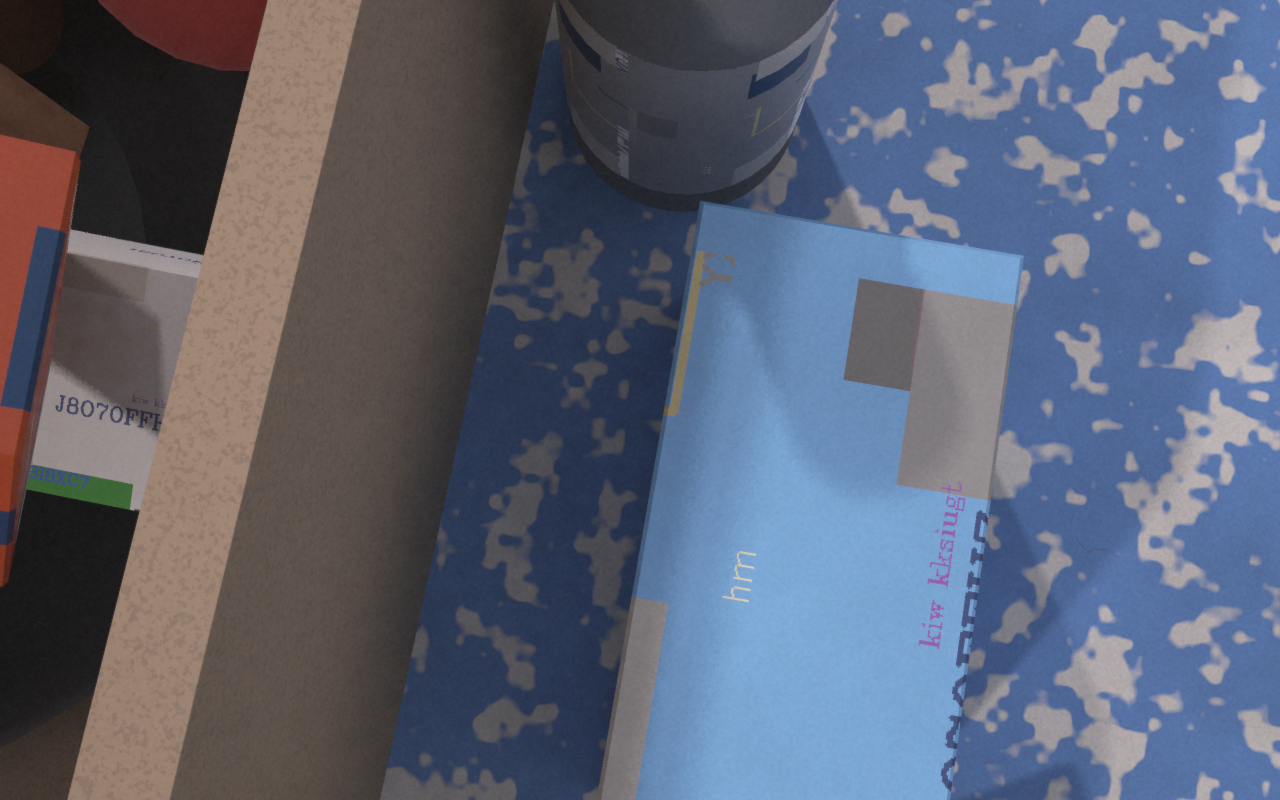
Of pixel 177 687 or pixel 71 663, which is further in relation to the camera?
pixel 71 663

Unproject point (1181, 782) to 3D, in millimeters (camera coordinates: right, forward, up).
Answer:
(127, 335, -90)

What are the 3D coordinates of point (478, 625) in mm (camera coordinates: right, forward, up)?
(-38, 339, -53)

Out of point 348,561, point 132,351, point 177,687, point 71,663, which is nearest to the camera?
point 177,687

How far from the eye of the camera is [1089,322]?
0.352m

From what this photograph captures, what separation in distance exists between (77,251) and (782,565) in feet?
0.488

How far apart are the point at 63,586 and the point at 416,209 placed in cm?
14.3

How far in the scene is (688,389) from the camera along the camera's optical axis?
0.877 feet

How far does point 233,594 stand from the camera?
7.02 inches

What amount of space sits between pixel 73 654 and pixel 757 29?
7.85 inches

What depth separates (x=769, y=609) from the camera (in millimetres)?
261

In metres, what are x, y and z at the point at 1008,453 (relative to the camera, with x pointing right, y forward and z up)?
(0.089, 0.347, -0.013)

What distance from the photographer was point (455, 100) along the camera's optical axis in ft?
0.851

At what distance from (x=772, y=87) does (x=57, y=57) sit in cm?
18.4

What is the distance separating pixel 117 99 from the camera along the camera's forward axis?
35.0cm

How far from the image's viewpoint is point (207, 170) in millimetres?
342

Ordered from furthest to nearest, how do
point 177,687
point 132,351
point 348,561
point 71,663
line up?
point 71,663, point 132,351, point 348,561, point 177,687

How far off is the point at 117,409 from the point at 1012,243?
212 millimetres

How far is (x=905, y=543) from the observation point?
263 millimetres

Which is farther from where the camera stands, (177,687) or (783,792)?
(783,792)

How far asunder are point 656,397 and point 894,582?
0.334 ft

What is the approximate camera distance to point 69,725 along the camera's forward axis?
1.090ft

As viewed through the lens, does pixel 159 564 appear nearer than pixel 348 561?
Yes
